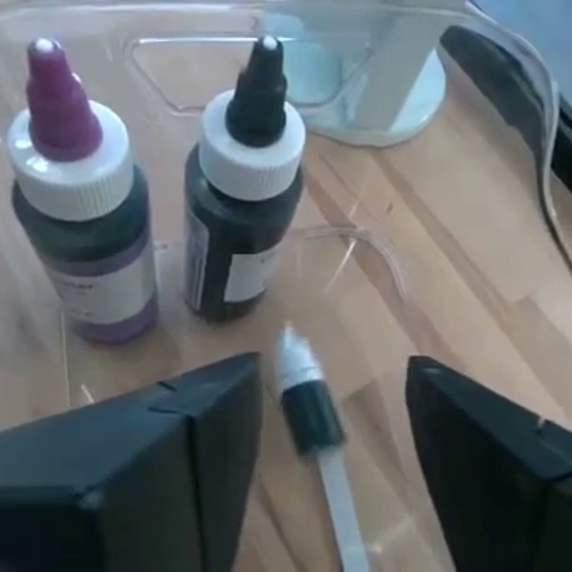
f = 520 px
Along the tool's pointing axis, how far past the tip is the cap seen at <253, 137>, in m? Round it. About 0.04 meters along the axis.
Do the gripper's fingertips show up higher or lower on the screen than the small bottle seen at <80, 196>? The gripper's fingertips are lower in the image.
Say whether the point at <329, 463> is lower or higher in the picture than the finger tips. The point at <329, 463> is lower in the picture.
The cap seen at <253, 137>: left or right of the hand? From what I can see, left.
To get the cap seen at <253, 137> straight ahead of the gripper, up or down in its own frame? In the end effector's frame, pointing straight at the cap seen at <253, 137> requires the gripper to move up.
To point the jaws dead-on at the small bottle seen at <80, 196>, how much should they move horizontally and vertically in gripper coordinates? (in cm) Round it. It's 6 centimeters to the left and 3 centimeters up.
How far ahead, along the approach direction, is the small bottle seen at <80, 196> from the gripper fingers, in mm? Estimated 24 millimeters.
